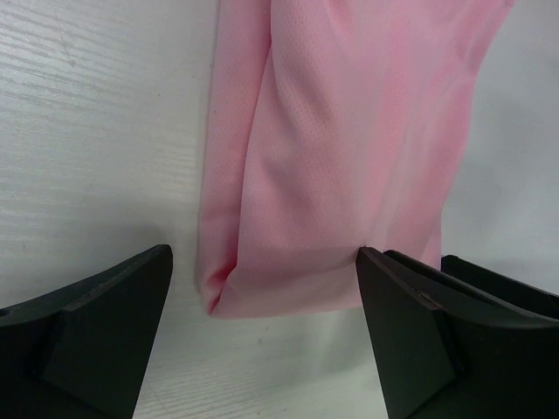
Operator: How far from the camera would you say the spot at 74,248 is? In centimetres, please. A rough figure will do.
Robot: 13 centimetres
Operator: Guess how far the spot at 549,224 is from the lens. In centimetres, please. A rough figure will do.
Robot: 34 centimetres
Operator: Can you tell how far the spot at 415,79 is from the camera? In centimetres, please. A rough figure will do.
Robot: 17 centimetres
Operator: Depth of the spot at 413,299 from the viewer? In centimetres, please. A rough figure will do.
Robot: 9 centimetres
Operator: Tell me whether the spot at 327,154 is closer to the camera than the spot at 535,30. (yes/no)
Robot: yes
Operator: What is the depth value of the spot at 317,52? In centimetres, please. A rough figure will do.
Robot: 12 centimetres
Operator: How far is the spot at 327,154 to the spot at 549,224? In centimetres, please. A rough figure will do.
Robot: 34 centimetres
